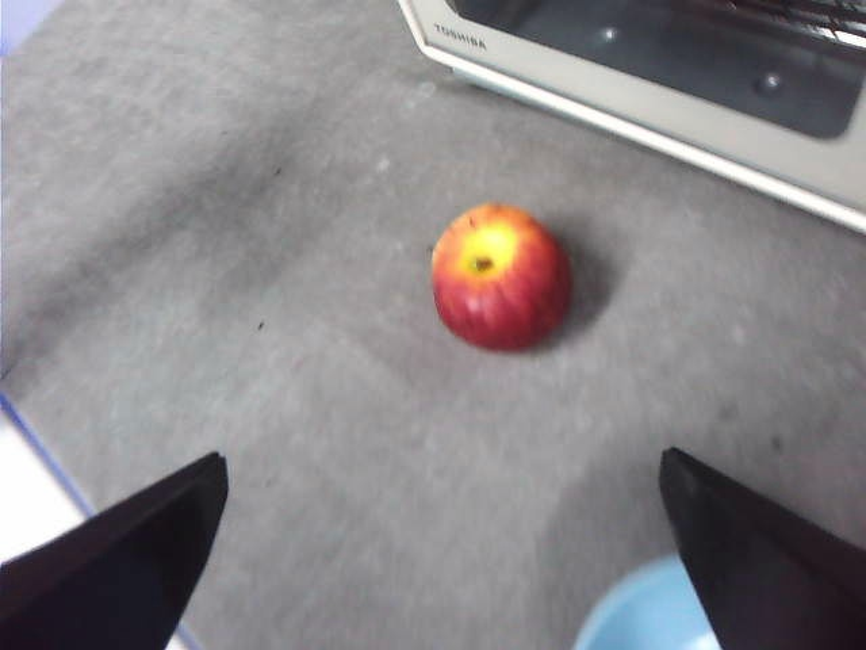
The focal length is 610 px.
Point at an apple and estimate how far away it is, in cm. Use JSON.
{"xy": [501, 270], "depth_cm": 29.2}
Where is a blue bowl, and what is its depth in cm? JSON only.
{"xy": [651, 612], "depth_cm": 25.3}
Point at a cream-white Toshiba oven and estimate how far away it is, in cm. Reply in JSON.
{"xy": [744, 88], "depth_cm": 26.6}
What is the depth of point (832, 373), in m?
0.290
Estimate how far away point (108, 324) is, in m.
0.445
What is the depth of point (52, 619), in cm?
7.6
